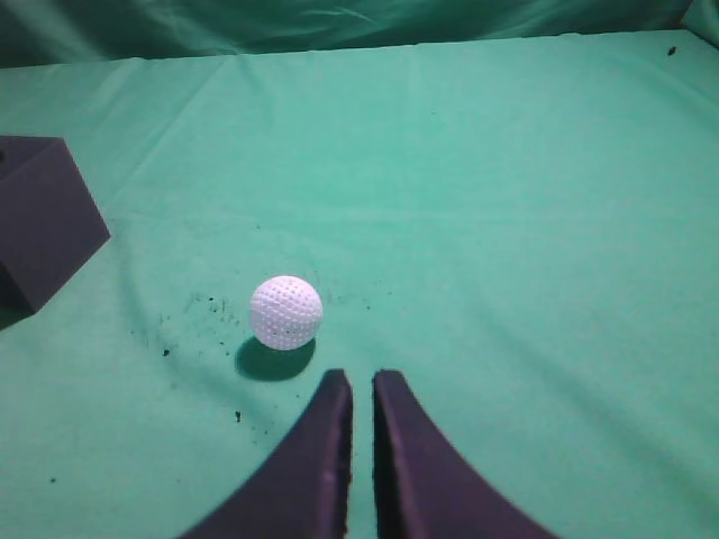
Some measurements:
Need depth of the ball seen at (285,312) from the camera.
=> 10.8 in.
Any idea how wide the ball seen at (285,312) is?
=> Maybe 1.5 in.
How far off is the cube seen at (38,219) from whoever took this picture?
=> It's about 13.4 in away.
